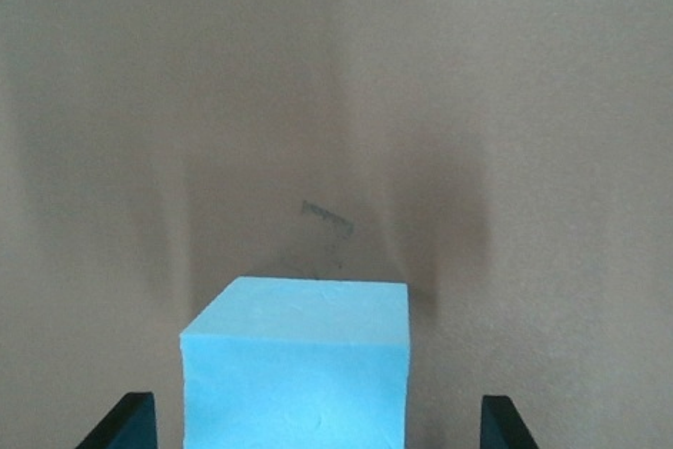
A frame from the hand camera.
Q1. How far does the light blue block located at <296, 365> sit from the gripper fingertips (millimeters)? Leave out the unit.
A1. 39

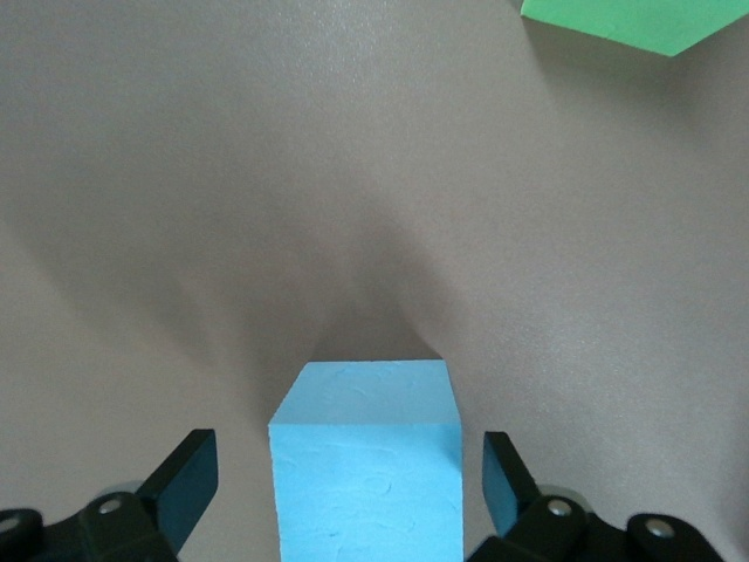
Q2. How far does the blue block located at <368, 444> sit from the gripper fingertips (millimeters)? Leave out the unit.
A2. 27

